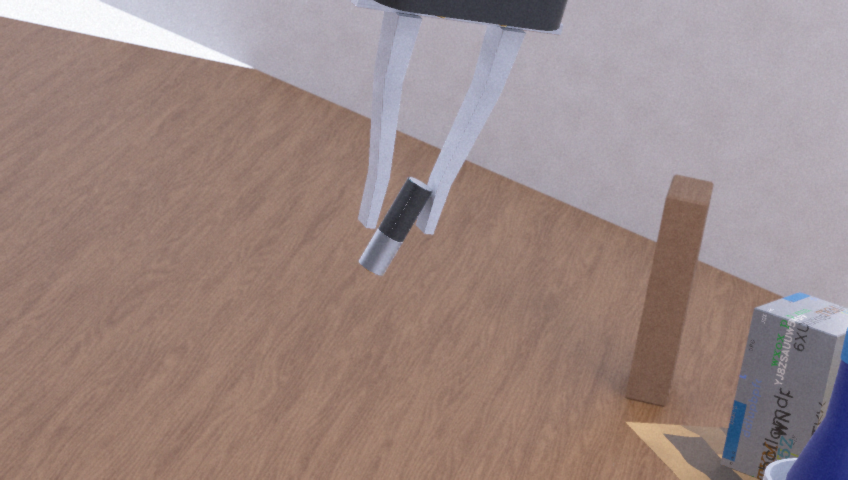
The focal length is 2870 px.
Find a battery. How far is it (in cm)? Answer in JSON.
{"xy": [395, 226], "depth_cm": 142.3}
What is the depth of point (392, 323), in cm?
488.3
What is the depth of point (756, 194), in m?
5.490
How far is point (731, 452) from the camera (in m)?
2.046
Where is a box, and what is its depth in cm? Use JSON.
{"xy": [784, 381], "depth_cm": 201.5}
